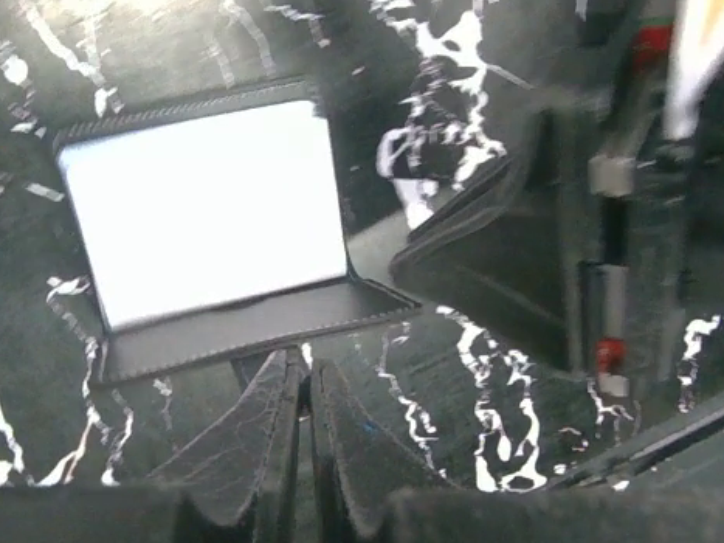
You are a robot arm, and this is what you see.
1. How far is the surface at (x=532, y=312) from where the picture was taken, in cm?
~21.3 cm
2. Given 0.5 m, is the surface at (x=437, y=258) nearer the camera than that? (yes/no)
yes
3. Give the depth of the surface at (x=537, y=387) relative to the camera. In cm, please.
~35.6 cm
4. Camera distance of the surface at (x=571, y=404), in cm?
~36.8 cm
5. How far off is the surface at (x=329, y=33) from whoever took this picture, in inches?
~10.4 in
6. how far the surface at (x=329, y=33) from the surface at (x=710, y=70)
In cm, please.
~15.1 cm
